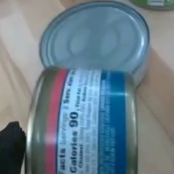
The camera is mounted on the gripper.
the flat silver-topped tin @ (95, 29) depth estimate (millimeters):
190
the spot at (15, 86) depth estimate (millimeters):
214
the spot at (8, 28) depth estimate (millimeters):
256
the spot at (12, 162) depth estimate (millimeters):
86
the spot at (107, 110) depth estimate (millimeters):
97
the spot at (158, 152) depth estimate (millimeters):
164
